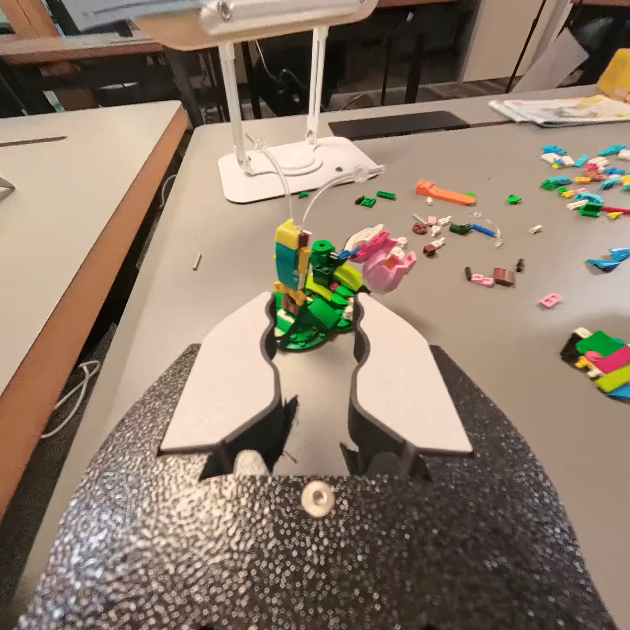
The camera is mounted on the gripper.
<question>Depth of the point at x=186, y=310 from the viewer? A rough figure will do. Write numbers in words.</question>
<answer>twenty-four centimetres</answer>
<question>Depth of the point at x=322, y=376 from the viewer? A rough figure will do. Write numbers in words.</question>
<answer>nineteen centimetres</answer>
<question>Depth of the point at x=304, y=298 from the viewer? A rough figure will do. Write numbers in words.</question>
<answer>nineteen centimetres</answer>
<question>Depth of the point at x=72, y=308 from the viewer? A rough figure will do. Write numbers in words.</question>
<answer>nineteen centimetres</answer>
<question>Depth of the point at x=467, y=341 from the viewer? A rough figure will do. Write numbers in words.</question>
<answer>twenty centimetres</answer>
